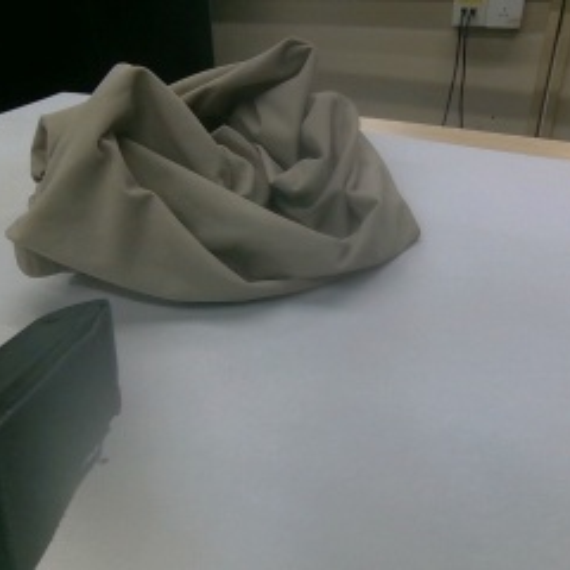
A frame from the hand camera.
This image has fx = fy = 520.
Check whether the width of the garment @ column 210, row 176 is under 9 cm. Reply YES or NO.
NO
